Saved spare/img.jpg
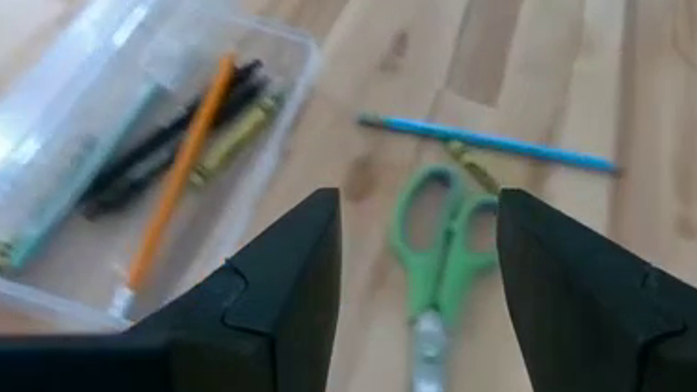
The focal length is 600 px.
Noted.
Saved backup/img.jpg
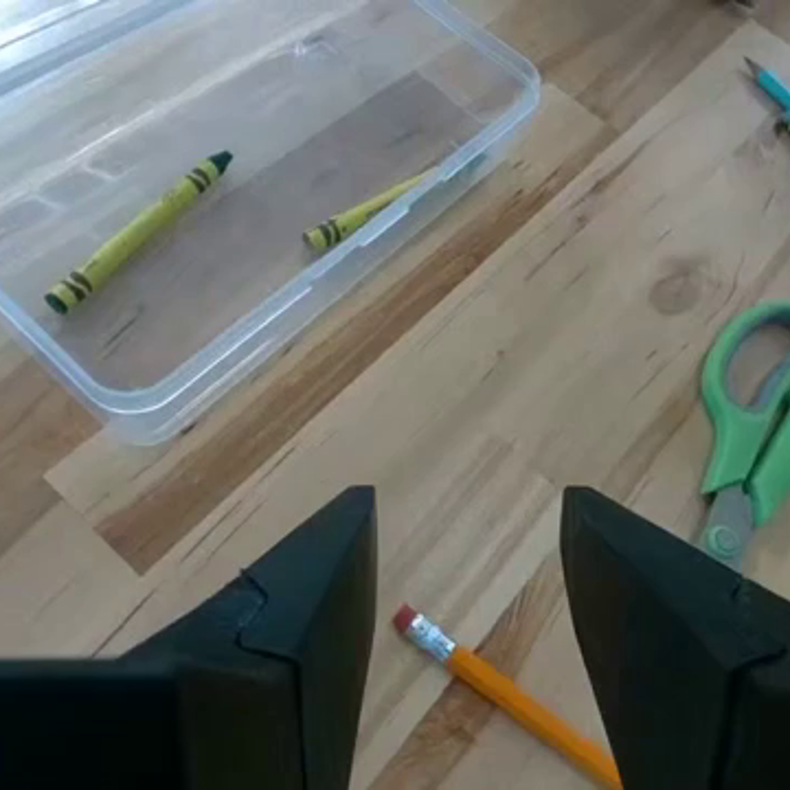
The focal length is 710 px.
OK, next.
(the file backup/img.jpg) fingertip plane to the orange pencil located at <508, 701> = 0.07 m
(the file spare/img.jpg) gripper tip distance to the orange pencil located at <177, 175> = 0.26 m
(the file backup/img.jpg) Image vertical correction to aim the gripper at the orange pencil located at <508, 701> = down
